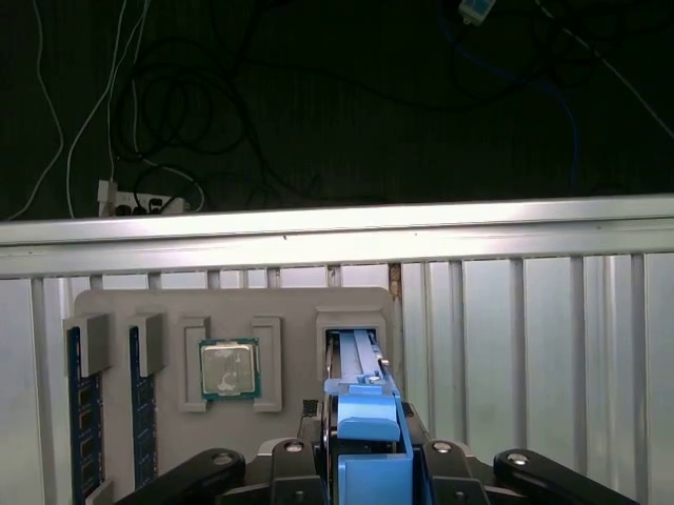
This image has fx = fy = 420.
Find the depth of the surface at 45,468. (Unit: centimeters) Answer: I'd estimate 28.1cm.
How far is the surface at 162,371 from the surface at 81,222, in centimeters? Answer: About 11.4cm apart.
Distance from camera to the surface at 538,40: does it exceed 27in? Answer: yep
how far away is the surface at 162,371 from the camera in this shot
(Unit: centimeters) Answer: Depth: 27.1cm.
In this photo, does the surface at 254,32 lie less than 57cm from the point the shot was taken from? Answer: nope
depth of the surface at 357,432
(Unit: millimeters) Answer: Close to 117mm.
